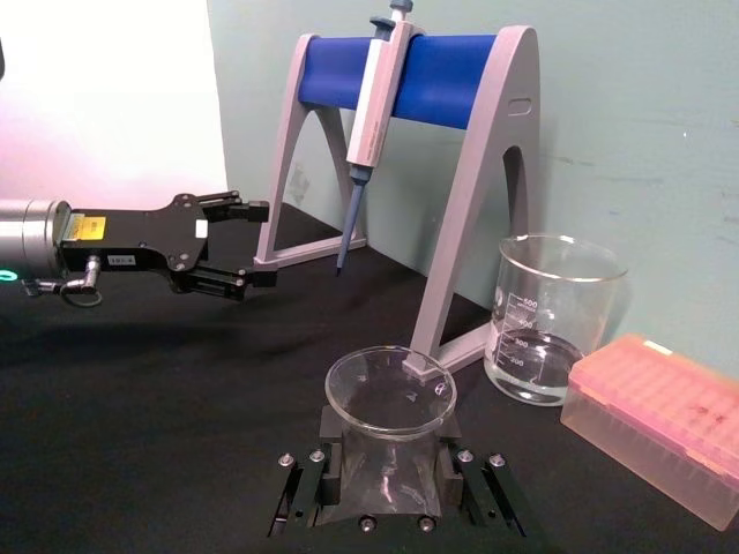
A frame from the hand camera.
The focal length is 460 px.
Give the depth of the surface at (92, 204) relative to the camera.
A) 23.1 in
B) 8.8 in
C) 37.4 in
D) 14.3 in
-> C
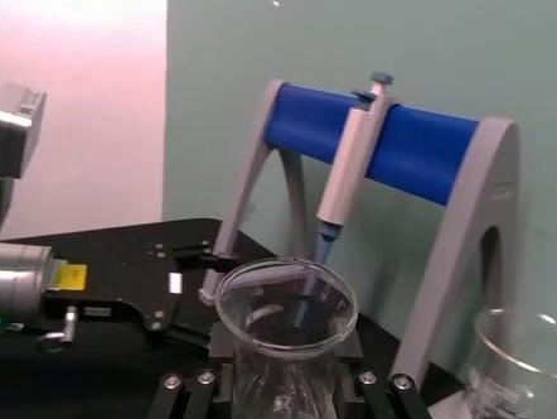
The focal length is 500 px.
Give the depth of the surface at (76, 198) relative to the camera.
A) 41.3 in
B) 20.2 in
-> A
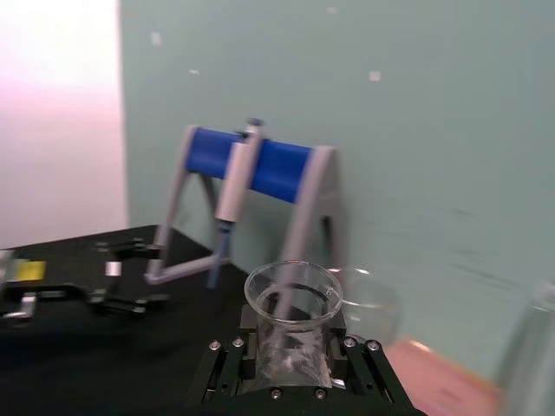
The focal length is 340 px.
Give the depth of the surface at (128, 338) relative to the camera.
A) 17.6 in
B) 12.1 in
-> A
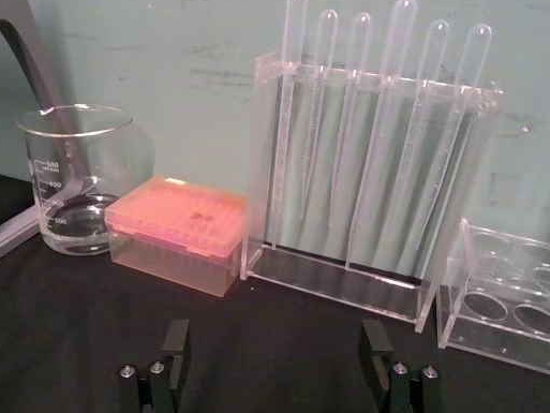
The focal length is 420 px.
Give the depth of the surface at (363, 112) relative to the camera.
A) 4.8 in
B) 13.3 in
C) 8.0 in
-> B
